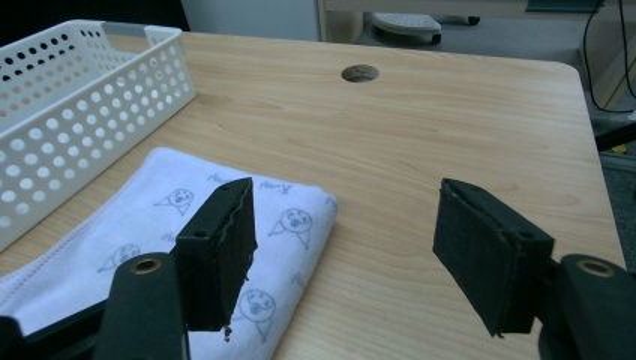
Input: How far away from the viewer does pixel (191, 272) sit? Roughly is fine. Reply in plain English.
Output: The range from the camera to pixel (191, 272) is 0.07 m.
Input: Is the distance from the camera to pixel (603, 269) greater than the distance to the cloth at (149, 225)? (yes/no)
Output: no
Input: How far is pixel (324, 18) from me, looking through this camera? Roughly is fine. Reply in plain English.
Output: Relative to the camera, pixel (324, 18) sits at a depth of 1.44 m.
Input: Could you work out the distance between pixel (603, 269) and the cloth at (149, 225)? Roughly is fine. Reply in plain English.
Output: The vector from pixel (603, 269) to the cloth at (149, 225) has a length of 0.25 m.
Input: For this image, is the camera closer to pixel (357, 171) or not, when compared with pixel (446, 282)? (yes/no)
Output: no
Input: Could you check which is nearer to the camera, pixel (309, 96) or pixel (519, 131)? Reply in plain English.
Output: Of pixel (309, 96) and pixel (519, 131), nearest the camera position is pixel (519, 131).
